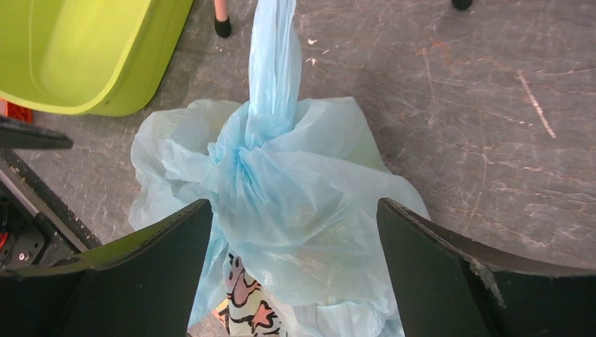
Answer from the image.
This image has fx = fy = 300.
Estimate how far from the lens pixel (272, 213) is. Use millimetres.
162 mm.
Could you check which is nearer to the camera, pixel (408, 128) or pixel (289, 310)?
Pixel (289, 310).
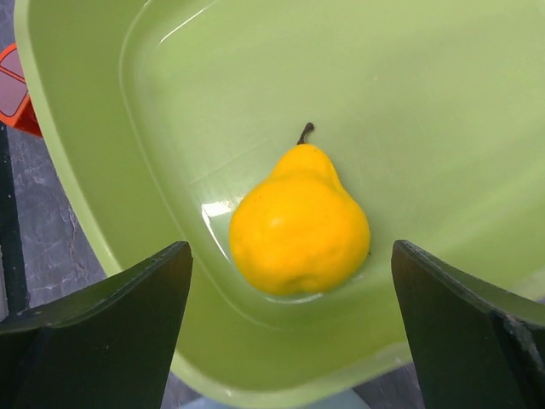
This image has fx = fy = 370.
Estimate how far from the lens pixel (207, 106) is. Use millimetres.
258 mm.
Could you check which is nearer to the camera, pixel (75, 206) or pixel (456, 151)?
Pixel (75, 206).
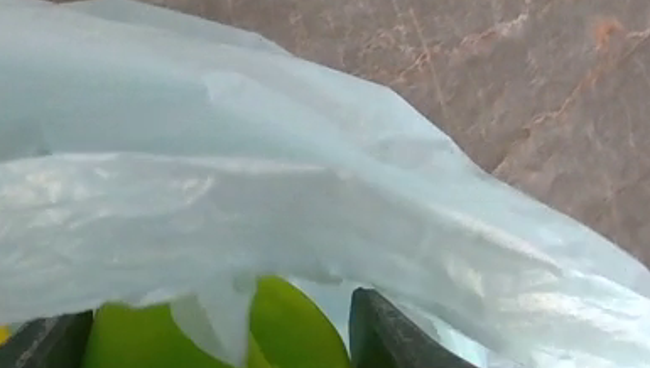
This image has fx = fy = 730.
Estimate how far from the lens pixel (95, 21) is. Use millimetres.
238 mm.
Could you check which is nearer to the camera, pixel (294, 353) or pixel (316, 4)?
Pixel (294, 353).
